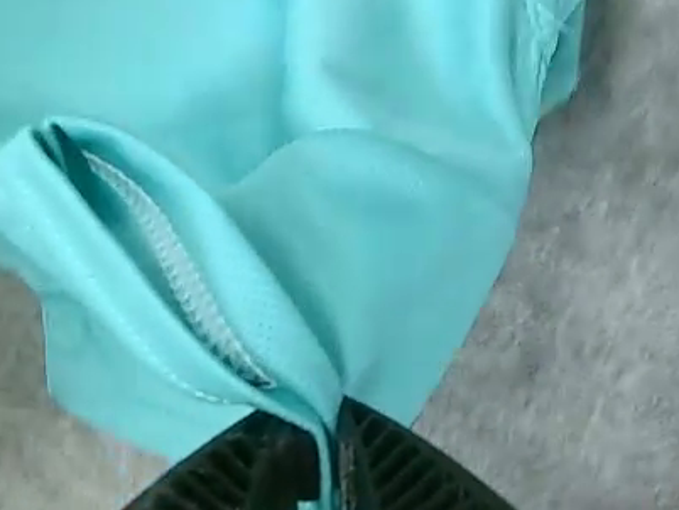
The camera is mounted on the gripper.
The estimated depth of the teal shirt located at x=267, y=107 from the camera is 21.7cm.
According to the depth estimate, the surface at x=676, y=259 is 23.7cm from the camera.
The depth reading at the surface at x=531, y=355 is 24.8cm.
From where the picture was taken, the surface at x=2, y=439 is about 26.7cm away.
